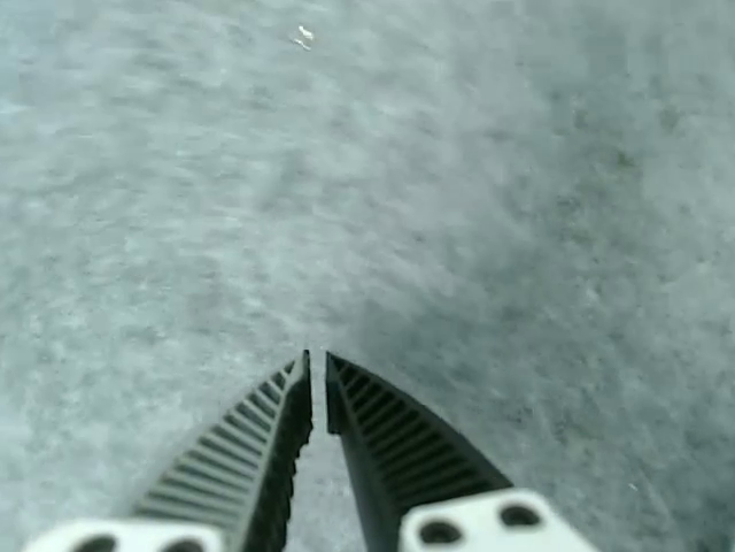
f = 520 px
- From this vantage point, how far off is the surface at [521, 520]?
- Approx. 73 millimeters
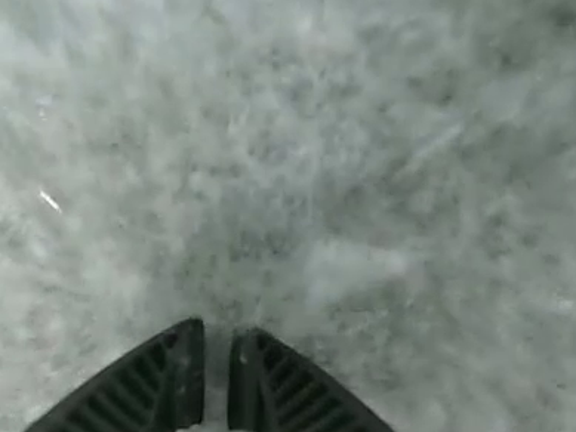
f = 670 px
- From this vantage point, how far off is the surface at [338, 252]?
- Approx. 122 millimeters
